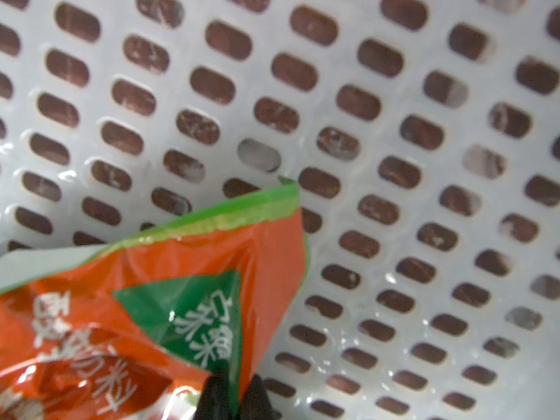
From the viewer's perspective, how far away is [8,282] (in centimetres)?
7.1

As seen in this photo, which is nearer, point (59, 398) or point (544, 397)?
point (59, 398)

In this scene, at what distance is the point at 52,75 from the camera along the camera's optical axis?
0.227 feet

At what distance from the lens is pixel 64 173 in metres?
0.076

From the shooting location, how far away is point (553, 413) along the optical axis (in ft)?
0.332

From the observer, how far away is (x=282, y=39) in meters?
0.071

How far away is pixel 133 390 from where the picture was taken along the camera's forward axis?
0.078m

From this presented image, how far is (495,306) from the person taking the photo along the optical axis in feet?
0.312

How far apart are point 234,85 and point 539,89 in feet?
0.211

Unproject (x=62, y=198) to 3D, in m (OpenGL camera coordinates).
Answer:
(-0.055, 0.003, -0.078)

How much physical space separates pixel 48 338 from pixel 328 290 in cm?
6.8

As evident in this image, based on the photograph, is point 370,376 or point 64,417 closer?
point 64,417

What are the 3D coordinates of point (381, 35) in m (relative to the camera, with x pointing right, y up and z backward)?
(0.020, 0.034, -0.072)

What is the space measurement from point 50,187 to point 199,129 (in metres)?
0.041

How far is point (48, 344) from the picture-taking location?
0.072 m

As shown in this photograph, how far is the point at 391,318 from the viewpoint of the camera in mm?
94

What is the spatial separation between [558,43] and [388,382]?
0.277 feet

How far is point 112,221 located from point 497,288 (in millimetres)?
98

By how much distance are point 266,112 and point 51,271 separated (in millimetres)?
60

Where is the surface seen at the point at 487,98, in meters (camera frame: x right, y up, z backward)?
(0.043, 0.022, -0.078)

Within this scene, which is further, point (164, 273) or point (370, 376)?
point (370, 376)
